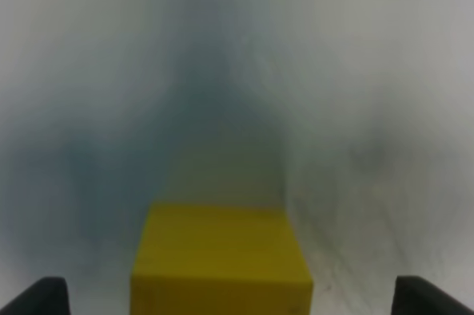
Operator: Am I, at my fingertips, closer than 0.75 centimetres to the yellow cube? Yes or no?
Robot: No.
